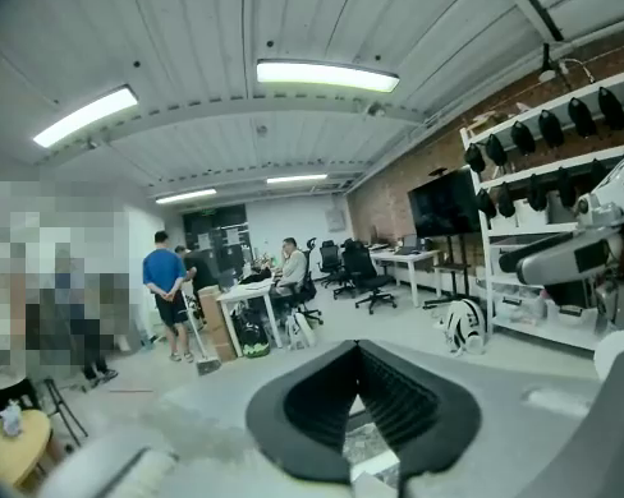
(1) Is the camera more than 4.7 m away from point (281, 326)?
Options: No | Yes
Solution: No
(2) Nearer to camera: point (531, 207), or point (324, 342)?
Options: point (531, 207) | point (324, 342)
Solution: point (531, 207)
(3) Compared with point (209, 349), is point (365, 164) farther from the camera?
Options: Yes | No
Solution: Yes
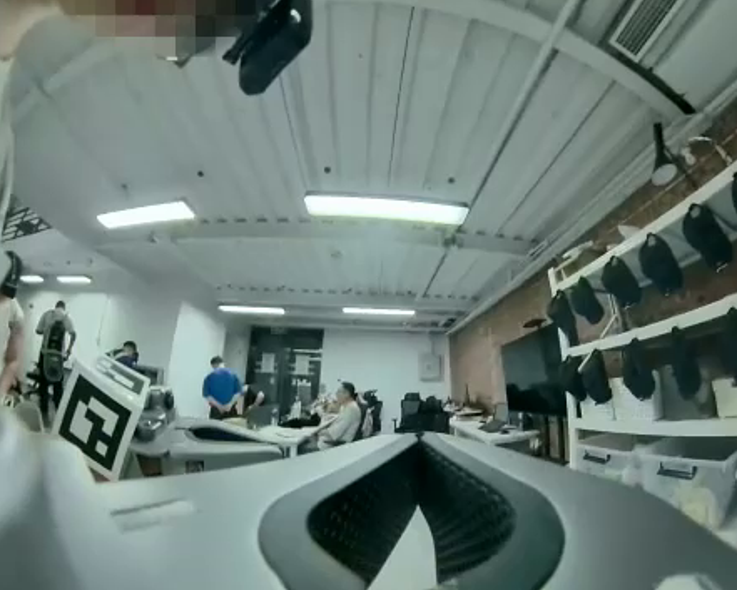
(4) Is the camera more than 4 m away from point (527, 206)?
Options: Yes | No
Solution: No
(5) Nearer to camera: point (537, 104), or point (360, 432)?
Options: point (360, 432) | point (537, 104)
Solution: point (537, 104)
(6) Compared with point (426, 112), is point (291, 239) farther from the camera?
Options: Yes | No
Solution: Yes
